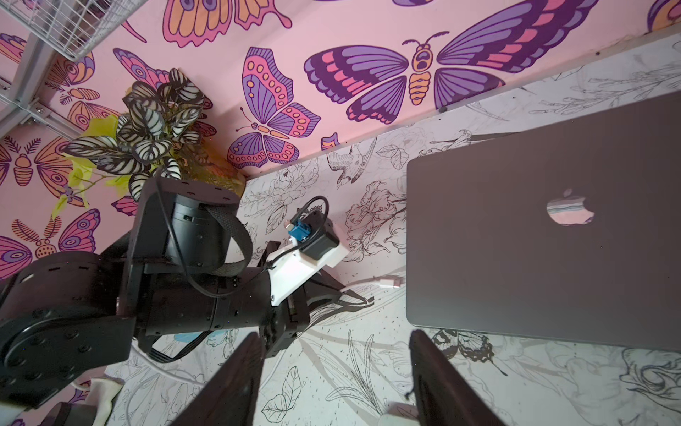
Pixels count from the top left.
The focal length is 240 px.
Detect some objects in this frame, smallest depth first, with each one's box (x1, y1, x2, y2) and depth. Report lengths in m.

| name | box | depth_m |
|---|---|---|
| gray laptop | [406, 93, 681, 350] | 0.220 |
| white charging cable | [339, 278, 401, 293] | 0.303 |

